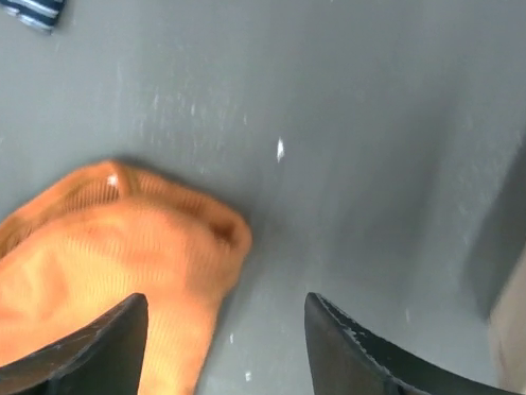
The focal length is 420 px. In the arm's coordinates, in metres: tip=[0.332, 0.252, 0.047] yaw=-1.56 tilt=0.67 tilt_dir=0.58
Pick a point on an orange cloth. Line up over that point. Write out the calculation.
Orange cloth: at (115, 232)
Going straight down, the gripper lands at: (256, 272)
Offset right in the image ≈ -0.054 m
Offset up in the image ≈ 0.017 m
Image right, in the arm's axes = (cos(yaw), sin(yaw)) = (cos(-1.56), sin(-1.56)) = (0.011, -1.000)
Image up, in the arm's axes = (-sin(yaw), cos(yaw)) = (1.000, 0.011)
Move = offset right × image right + offset up × image up = -0.054 × (0.011, -1.000) + 0.017 × (1.000, 0.011) = (0.016, 0.054) m
Target = tip + move = (0.332, 0.252) + (0.016, 0.054) = (0.348, 0.306) m
Length of the move = √(0.016² + 0.054²) = 0.056 m
Lined up before moving (within 0.02 m)? 0.056 ≥ 0.02, so no
